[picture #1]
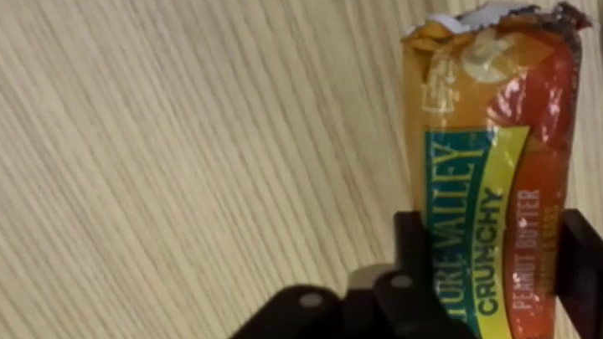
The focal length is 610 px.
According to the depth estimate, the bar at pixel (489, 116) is 12.9 centimeters from the camera.
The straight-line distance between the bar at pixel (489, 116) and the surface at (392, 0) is 8.2 centimeters.
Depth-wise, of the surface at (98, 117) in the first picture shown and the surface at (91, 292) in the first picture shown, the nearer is the surface at (98, 117) in the first picture shown.
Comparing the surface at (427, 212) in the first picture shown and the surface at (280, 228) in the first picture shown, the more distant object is the surface at (280, 228) in the first picture shown.
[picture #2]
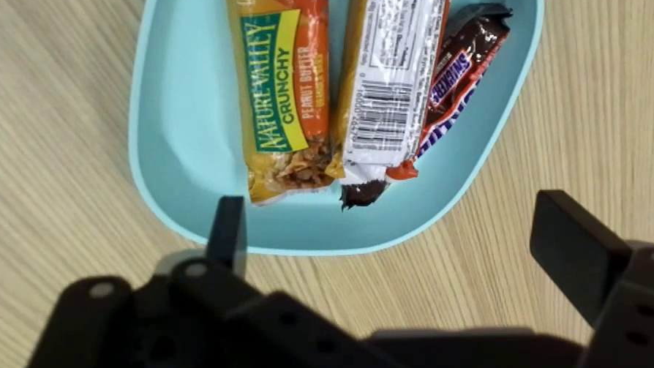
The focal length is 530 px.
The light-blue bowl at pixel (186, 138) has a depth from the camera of 26.0 centimeters.
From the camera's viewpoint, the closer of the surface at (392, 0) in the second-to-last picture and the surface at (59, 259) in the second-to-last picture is the surface at (392, 0) in the second-to-last picture.
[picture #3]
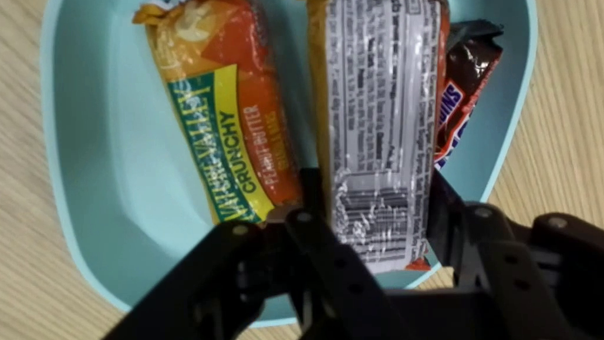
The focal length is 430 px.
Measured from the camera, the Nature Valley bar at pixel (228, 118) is 15.1 centimeters away.
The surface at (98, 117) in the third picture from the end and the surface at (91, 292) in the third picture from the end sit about 7.6 centimeters from each other.
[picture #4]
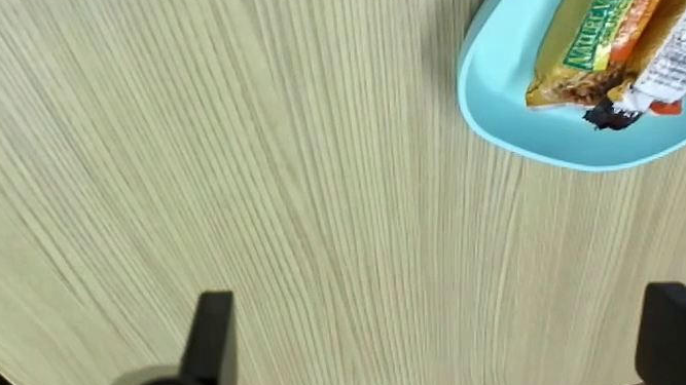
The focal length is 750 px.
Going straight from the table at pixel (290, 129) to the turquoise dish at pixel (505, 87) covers 12.6 centimeters.
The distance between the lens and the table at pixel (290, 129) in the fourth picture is 43.6 centimeters.
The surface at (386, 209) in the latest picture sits 50.7 centimeters from the camera.
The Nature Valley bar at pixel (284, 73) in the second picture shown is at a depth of 22.7 centimeters.
